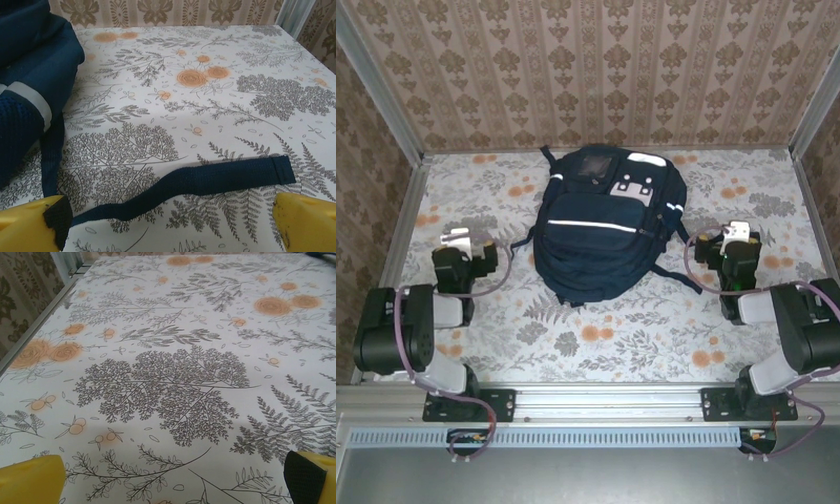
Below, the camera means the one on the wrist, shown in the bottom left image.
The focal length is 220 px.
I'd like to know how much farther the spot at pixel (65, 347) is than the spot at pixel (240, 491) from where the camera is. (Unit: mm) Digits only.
107

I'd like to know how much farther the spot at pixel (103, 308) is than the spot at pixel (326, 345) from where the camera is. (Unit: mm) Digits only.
76

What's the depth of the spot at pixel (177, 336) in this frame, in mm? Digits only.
242

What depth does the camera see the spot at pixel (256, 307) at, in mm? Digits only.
265

